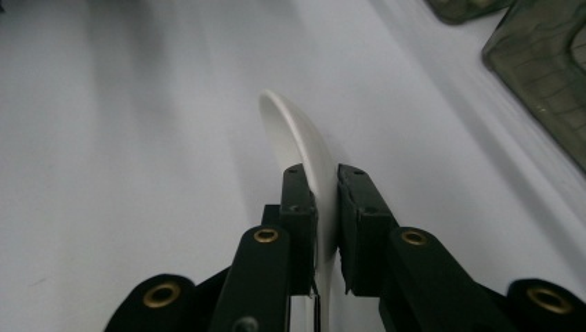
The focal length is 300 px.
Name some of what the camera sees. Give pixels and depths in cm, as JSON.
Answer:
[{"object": "white spoon", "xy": [304, 148], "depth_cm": 9.5}]

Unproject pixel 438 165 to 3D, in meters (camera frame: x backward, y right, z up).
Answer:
(-0.138, 0.067, 0.000)

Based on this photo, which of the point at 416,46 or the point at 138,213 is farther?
the point at 416,46

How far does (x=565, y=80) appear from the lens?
12.3 cm

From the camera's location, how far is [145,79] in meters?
0.173

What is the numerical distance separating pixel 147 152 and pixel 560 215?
0.189m

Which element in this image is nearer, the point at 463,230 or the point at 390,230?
the point at 390,230

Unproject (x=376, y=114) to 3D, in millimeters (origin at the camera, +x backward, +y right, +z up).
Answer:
(-152, 43, 26)

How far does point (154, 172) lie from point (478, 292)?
0.456 ft

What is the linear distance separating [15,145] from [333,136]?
0.168m

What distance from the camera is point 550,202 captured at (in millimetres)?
126

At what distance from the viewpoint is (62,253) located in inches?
5.17

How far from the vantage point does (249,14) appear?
0.192 metres

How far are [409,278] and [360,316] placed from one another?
0.066 meters

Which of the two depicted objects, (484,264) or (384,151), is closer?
(484,264)

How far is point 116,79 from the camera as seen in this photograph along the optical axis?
17.5cm

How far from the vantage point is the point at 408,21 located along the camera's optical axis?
0.588ft

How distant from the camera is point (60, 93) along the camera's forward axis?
173 mm
